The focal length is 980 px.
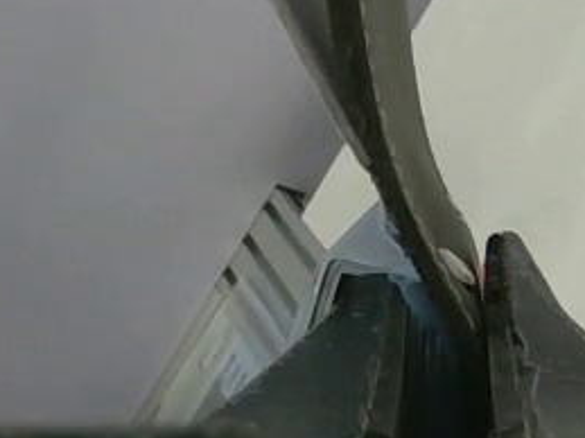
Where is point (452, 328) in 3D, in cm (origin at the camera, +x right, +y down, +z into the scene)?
(1.7, 1.2, 10.4)

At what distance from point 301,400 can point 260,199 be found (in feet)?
2.111

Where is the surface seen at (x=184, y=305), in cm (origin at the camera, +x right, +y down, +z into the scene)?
(-7.6, 6.3, 75.3)

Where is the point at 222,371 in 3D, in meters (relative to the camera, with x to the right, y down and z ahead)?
(-0.045, 0.106, 0.716)

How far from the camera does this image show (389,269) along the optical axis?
4.89 inches

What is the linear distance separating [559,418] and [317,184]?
661mm

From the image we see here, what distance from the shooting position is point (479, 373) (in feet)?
0.316

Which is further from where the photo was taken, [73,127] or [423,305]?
[73,127]

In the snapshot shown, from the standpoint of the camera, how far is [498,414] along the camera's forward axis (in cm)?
8.4

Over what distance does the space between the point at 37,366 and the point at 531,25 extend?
419 mm

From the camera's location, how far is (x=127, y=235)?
70.4 cm

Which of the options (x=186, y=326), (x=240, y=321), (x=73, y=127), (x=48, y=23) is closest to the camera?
(x=48, y=23)

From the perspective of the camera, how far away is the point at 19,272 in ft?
2.250

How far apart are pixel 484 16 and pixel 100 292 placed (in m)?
0.330

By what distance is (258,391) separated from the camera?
0.299 feet

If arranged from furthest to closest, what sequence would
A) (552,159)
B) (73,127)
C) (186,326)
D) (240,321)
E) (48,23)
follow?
1. (186,326)
2. (240,321)
3. (73,127)
4. (48,23)
5. (552,159)

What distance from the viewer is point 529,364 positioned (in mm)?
92

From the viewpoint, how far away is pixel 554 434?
0.074m

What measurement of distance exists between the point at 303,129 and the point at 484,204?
195mm

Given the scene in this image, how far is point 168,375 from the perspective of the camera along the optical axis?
30.33 inches

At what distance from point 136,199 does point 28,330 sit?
0.384 ft

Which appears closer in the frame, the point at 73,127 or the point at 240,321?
the point at 73,127

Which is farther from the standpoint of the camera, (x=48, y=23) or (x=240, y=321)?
(x=240, y=321)
